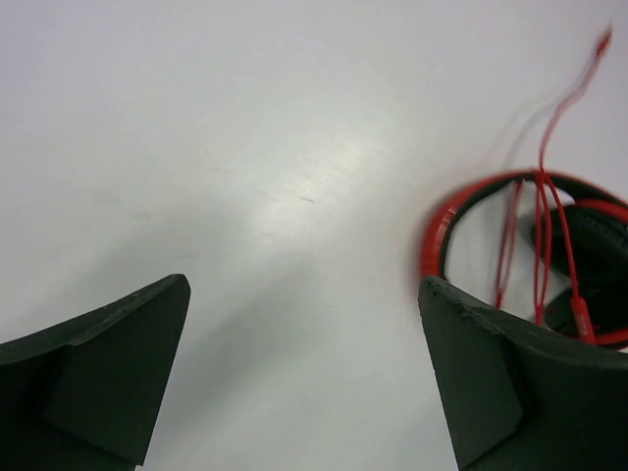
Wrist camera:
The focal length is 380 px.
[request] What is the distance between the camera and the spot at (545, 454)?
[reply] 7.2 cm or so.
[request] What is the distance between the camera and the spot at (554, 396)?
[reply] 6.5 cm or so.
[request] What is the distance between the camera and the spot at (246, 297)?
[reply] 31.4 cm or so.
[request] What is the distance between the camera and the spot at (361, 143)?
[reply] 33.1 cm or so.
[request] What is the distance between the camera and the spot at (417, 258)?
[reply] 34.3 cm or so.
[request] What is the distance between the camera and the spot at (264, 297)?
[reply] 31.7 cm or so.
